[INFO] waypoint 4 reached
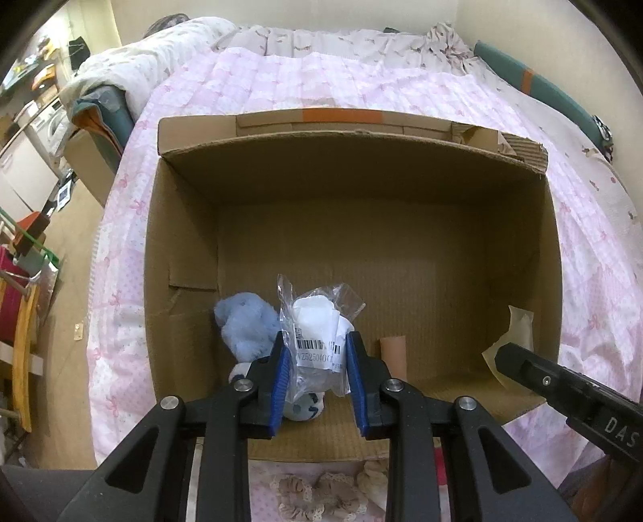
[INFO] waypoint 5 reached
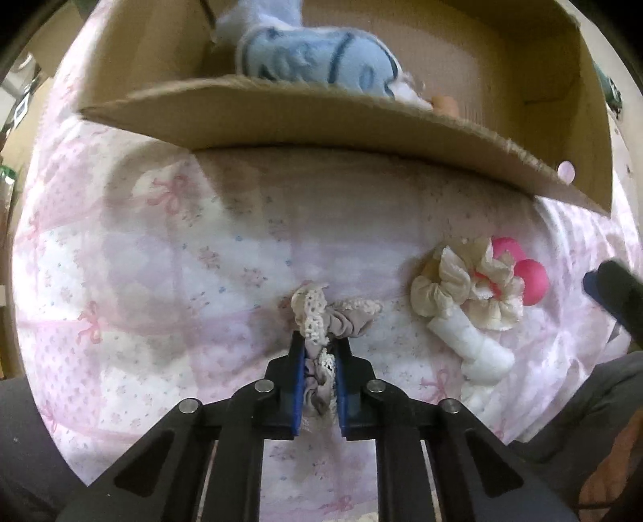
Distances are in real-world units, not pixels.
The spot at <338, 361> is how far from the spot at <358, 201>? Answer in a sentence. The distance is about 65 millimetres.
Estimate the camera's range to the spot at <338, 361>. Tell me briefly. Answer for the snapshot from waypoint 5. Estimated at 91 millimetres.
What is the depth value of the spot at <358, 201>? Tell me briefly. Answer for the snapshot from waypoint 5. Around 99 millimetres.
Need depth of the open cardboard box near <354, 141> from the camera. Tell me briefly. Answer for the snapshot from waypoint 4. Roughly 123 millimetres from the viewpoint.
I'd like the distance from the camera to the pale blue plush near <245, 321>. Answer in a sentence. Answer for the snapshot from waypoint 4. I'd say 157 millimetres.
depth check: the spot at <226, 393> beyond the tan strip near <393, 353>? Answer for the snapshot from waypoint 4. Nope
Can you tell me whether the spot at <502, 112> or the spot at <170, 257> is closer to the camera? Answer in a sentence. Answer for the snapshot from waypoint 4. The nearer one is the spot at <170, 257>.
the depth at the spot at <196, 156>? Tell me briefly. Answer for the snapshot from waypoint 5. 90 millimetres.
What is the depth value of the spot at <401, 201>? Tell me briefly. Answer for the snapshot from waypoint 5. Looks like 102 millimetres.
